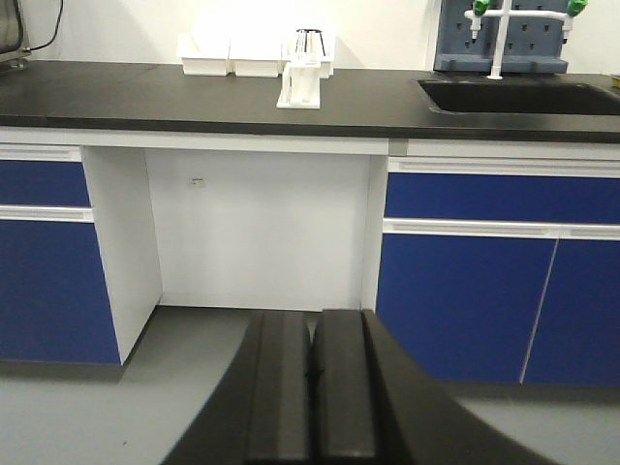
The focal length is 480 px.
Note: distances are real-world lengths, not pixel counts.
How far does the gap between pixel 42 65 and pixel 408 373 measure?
5.900 feet

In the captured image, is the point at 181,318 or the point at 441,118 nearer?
the point at 441,118

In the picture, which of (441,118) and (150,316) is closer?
(441,118)

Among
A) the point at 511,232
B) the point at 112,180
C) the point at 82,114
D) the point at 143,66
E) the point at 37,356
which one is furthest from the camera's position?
the point at 143,66

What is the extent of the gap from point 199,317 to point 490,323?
3.050 ft

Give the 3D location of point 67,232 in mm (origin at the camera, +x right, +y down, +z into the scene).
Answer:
(-567, 38, 1126)

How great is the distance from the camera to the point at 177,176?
142.8 cm

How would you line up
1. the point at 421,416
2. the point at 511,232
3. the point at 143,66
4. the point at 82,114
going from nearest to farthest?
the point at 421,416, the point at 82,114, the point at 511,232, the point at 143,66

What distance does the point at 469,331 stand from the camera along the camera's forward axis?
1179mm

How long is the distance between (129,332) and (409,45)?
1.249m

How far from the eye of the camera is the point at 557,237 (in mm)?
1071

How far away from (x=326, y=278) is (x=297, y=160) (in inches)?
16.17

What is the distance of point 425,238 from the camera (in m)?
1.084

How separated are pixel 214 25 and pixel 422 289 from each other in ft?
3.603

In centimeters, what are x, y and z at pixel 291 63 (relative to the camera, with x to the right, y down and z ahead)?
(-4.2, -34.3, 107.6)

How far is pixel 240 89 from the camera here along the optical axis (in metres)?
1.277

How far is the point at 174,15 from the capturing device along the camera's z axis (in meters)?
1.591

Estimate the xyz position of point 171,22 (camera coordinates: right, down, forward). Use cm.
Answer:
(-45.8, -64.3, 160.0)

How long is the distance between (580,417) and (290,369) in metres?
1.447

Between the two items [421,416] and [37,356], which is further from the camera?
[37,356]

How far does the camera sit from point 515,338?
1.181 meters

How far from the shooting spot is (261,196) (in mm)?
1445

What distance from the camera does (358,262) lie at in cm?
152.4
